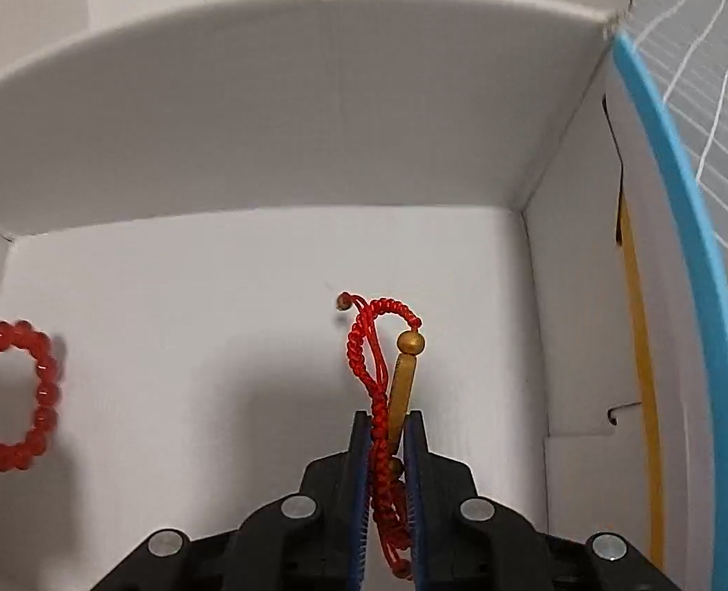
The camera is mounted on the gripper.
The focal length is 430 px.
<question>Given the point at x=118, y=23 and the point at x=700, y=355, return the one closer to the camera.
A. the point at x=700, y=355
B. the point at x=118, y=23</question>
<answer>A</answer>
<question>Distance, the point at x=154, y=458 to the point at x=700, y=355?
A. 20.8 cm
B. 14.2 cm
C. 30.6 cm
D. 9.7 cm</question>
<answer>A</answer>
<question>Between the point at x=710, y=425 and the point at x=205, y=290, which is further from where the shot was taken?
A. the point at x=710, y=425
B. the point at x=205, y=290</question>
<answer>B</answer>
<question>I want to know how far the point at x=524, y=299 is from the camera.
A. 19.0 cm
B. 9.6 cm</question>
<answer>A</answer>
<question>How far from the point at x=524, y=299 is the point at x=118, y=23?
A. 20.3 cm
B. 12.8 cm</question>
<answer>A</answer>
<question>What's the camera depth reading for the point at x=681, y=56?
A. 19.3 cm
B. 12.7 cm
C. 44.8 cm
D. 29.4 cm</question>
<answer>D</answer>
